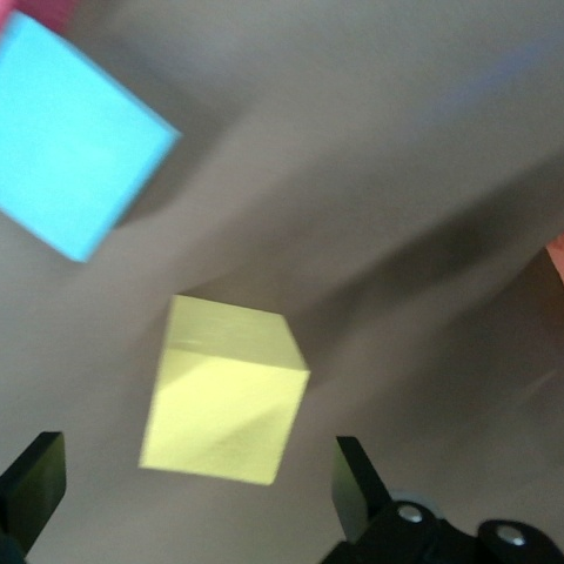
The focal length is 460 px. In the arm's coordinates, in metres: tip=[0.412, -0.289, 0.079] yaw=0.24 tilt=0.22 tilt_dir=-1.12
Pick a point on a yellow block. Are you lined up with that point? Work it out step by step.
Yellow block: at (233, 370)
Where the gripper would land: (200, 415)
Offset right in the picture ≈ 0.014 m
Offset up in the picture ≈ 0.020 m
Picture right, in the arm's axes = (cos(yaw), sin(yaw)) = (cos(0.24), sin(0.24)) = (0.971, 0.238)
Picture up, in the arm's axes = (-sin(yaw), cos(yaw)) = (-0.238, 0.971)
Move = offset right × picture right + offset up × picture up = 0.014 × (0.971, 0.238) + 0.020 × (-0.238, 0.971) = (0.009, 0.023) m
Target = tip + move = (0.412, -0.289) + (0.009, 0.023) = (0.421, -0.266) m
Distance to move = √(0.009² + 0.023²) = 0.025 m
Lined up (within 0.02 m)? 0.025 ≥ 0.02, so no
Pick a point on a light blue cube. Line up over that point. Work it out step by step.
Light blue cube: at (48, 138)
Where the gripper would land: (200, 415)
Offset right in the picture ≈ -0.048 m
Offset up in the picture ≈ 0.112 m
Picture right, in the arm's axes = (cos(yaw), sin(yaw)) = (cos(0.24), sin(0.24)) = (0.971, 0.238)
Picture up, in the arm's axes = (-sin(yaw), cos(yaw)) = (-0.238, 0.971)
Move = offset right × picture right + offset up × picture up = -0.048 × (0.971, 0.238) + 0.112 × (-0.238, 0.971) = (-0.073, 0.097) m
Target = tip + move = (0.412, -0.289) + (-0.073, 0.097) = (0.339, -0.192) m
Distance to move = √((-0.073)² + 0.097²) = 0.121 m
Lined up to begin with (within 0.02 m)? 0.121 ≥ 0.02, so no
